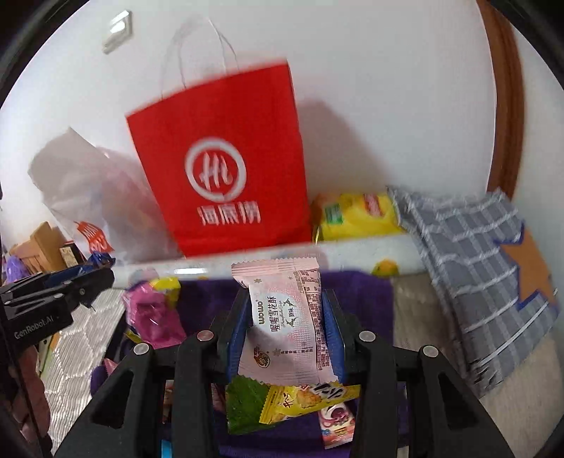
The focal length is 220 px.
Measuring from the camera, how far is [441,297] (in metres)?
0.206

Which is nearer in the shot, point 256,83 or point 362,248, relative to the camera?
point 256,83

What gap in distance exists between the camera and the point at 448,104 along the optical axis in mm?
263

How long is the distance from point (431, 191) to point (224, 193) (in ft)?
1.329

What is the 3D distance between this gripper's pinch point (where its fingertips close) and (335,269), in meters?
0.142

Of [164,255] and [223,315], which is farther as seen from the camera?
[164,255]

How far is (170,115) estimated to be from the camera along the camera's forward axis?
0.667 ft

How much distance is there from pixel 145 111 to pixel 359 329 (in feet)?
1.025

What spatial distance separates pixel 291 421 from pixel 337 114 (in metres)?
0.420

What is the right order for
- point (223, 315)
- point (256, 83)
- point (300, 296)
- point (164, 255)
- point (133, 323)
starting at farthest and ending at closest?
point (164, 255)
point (133, 323)
point (256, 83)
point (300, 296)
point (223, 315)

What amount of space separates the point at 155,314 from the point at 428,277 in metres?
0.366

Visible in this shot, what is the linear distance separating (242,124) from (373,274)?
23.7 centimetres

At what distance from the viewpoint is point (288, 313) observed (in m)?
0.100

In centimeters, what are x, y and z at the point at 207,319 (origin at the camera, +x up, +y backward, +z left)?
(-10.4, -25.7, 10.3)

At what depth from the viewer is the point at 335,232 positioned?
0.307 metres

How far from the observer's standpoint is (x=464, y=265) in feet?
0.687

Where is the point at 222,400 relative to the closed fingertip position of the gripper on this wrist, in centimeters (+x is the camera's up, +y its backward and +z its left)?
(-11.6, -2.9, 6.2)

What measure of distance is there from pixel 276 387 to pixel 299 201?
211 mm

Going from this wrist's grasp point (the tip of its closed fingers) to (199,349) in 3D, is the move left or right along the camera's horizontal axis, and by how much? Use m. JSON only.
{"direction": "left", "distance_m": 0.032}

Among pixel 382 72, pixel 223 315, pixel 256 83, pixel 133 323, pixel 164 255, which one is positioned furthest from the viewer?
pixel 164 255

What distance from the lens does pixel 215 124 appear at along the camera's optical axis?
0.700 ft

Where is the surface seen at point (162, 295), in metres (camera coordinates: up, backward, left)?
(-0.069, -0.231, 0.154)

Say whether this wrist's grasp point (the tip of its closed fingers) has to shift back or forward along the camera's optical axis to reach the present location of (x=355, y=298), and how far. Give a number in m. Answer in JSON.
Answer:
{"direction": "forward", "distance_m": 0.103}

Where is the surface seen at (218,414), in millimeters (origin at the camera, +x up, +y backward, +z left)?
(-175, -156, 68)

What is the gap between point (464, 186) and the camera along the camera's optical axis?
358 millimetres

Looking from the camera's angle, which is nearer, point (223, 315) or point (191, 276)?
point (223, 315)

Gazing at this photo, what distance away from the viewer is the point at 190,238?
328 millimetres
